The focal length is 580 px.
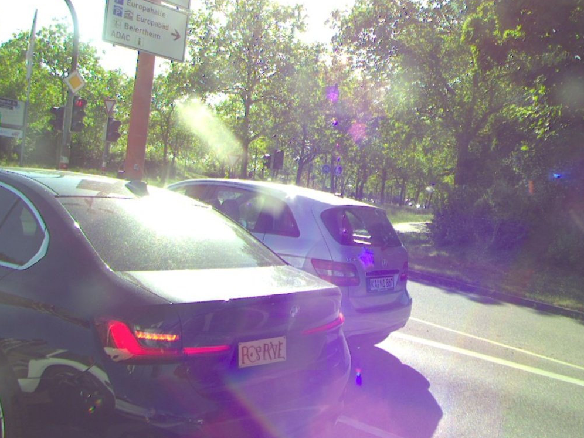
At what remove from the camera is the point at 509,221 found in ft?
49.1

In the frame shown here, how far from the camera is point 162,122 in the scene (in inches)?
2173

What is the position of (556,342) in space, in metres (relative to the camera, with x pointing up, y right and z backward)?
(-1.68, 3.75, -7.96)

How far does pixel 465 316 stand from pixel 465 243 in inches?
316

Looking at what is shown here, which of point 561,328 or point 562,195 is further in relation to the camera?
point 562,195

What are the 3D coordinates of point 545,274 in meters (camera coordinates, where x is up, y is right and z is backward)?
(-1.29, 6.08, -13.43)

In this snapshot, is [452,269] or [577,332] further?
[452,269]

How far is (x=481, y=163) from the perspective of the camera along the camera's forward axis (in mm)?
31915

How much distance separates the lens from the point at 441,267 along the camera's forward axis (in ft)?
46.6

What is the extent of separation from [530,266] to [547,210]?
1.92 metres

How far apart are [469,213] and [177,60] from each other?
31.2 ft

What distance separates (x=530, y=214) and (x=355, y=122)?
20.5 metres

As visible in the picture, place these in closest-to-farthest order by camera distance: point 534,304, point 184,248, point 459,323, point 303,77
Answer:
point 184,248 < point 459,323 < point 534,304 < point 303,77

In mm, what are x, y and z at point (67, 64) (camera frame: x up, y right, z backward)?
(9828, -14721, -39336)

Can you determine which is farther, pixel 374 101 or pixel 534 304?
pixel 374 101

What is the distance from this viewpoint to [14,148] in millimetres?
72695

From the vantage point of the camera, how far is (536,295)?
11.5 metres

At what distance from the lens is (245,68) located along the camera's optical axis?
1329 inches

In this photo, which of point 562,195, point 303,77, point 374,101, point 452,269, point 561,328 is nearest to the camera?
point 561,328

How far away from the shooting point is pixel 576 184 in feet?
51.0

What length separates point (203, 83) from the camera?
33.1 metres

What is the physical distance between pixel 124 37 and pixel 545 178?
12657 mm

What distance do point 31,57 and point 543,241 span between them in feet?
106
